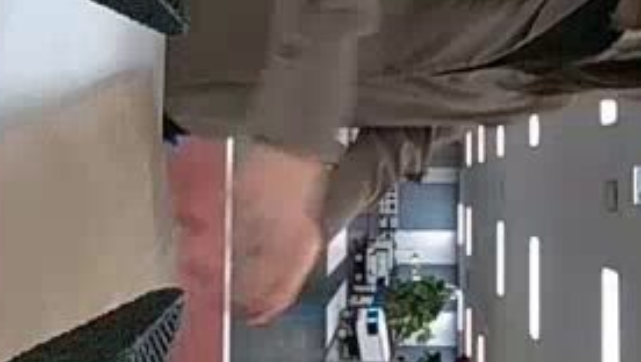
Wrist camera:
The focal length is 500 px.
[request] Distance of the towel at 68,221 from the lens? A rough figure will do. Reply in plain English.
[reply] By my estimate, the towel at 68,221 is 0.5 metres from the camera.
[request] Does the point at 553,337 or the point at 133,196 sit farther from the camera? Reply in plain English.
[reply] Comparing the point at 553,337 with the point at 133,196, the object at greater depth is the point at 553,337.
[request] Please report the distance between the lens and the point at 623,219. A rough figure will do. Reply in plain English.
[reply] The point at 623,219 sits 3.5 metres from the camera.
